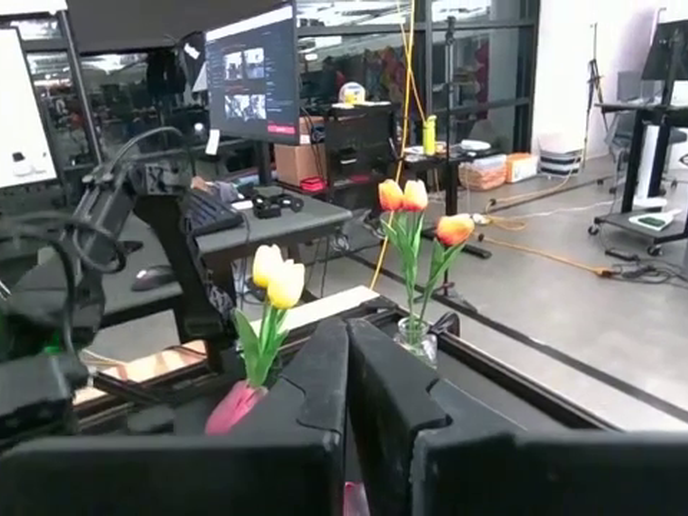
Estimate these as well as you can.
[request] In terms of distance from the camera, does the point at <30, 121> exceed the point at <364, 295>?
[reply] Yes.
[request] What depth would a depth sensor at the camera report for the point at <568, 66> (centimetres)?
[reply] 538.0 centimetres.
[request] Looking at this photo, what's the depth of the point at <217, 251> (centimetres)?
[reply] 106.7 centimetres.
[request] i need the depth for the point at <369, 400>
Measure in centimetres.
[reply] 8.2 centimetres.
